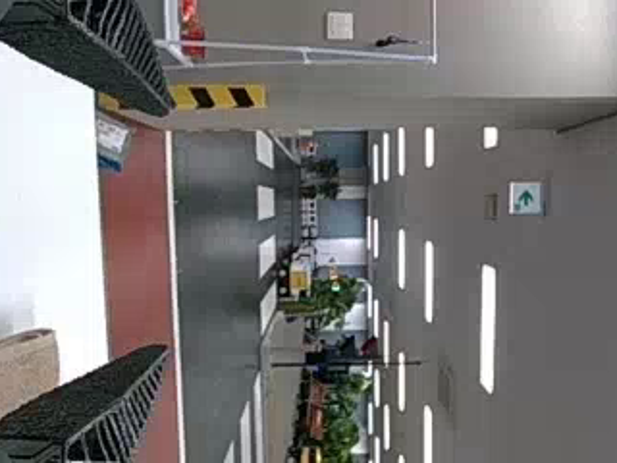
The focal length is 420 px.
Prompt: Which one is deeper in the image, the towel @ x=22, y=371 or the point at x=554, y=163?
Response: The point at x=554, y=163.

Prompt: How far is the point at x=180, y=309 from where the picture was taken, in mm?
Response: About 3194 millimeters.

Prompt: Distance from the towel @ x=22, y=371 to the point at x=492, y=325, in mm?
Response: About 4241 millimeters.

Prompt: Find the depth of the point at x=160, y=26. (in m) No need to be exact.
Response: About 2.00 meters.

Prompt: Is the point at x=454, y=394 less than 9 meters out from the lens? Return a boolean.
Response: True

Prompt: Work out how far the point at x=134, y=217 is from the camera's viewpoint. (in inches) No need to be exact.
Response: About 96 inches.

